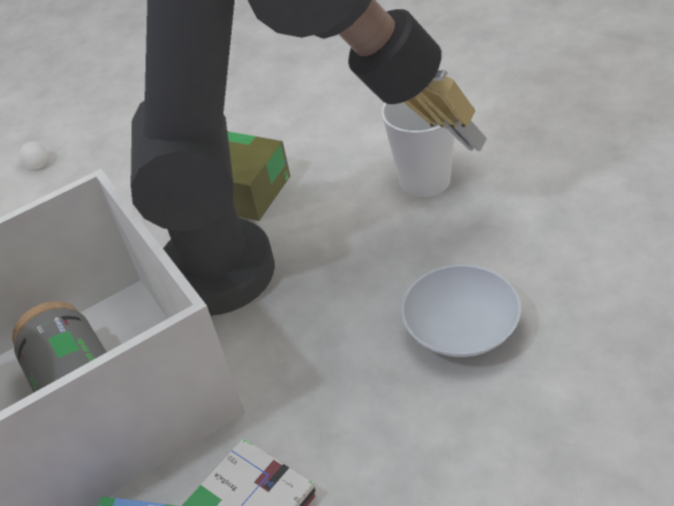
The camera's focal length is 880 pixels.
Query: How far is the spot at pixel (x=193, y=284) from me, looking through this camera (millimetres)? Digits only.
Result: 1003
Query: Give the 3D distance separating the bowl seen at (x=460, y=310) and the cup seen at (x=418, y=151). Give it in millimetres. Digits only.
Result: 204
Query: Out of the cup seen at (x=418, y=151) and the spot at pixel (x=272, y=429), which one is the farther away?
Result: cup seen at (x=418, y=151)
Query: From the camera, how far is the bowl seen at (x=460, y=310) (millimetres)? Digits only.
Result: 964
